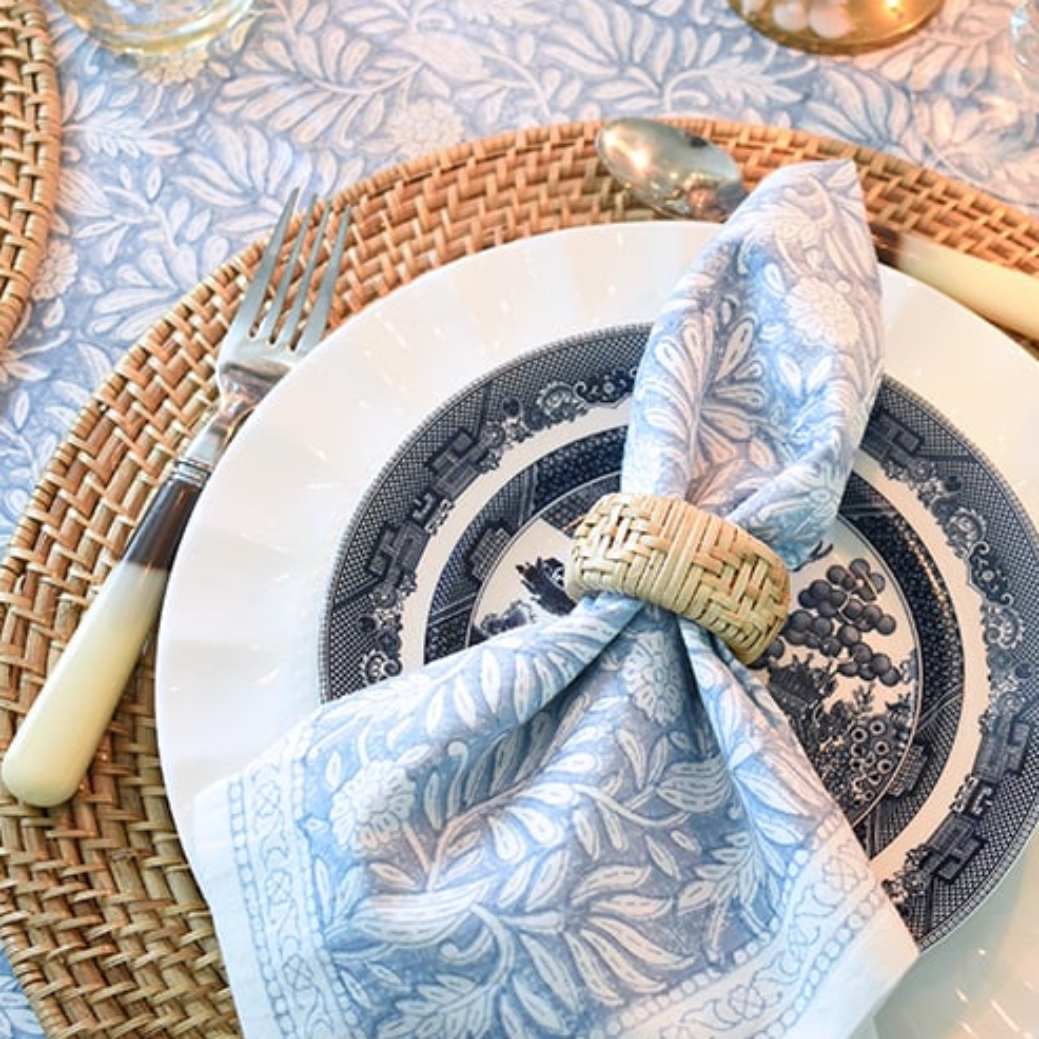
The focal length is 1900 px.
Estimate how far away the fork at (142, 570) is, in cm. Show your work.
Edges: (337, 210), (31, 807)
Physical size ≈ 20.6 cm
Size in pixels = √((337 - 31)² + (807 - 210)²) = 671 px
Distance = focal length · physical size / size in pixels = 1900 · 20.6 / 671 = 58.3 cm
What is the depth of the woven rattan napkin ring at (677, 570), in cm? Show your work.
Edges: (572, 533), (788, 613)
Physical size ≈ 5.9 cm
Size in pixels = √((788 - 572)² + (613 - 533)²) = 230 px
Distance = focal length · physical size / size in pixels = 1900 · 5.9 / 230 = 48.7 cm
